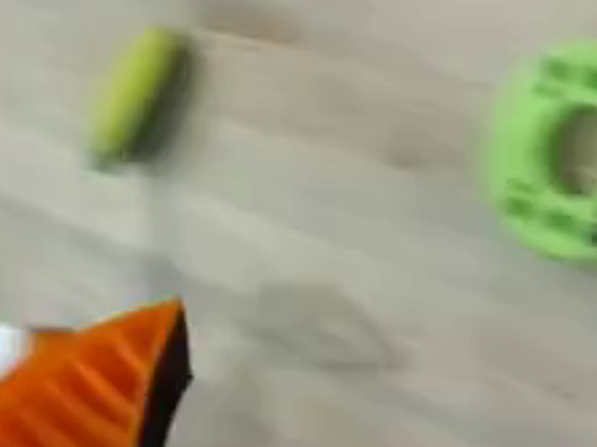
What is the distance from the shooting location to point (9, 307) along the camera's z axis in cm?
75.7

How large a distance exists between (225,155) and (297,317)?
0.345 ft

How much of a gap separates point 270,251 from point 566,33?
0.696 ft

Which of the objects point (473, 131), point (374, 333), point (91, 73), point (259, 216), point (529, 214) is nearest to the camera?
point (529, 214)

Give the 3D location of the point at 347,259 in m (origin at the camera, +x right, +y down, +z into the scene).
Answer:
(0.026, 0.019, 0.499)

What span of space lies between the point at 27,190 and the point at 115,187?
0.113 m

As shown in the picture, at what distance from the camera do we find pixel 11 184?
2.441ft

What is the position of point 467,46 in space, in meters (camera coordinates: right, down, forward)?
(0.076, -0.080, 0.437)

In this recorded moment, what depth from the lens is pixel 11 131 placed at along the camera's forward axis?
73.9 centimetres

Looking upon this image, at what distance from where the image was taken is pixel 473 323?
1.456 feet

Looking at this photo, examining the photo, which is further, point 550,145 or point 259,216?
point 259,216

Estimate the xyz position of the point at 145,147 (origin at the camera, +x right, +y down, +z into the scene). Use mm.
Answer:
(-93, -46, 616)

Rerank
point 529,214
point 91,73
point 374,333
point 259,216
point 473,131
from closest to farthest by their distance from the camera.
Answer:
point 529,214
point 473,131
point 374,333
point 259,216
point 91,73

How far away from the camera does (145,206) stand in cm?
62.5

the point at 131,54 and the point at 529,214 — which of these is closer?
the point at 529,214

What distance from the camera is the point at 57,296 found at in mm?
705

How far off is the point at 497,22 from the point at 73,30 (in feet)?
1.122

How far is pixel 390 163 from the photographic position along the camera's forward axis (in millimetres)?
474

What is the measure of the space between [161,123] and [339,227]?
161mm

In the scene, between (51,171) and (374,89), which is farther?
(51,171)

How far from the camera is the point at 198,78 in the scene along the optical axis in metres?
0.577

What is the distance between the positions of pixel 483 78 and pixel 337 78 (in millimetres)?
92

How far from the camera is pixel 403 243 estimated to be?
47.1cm
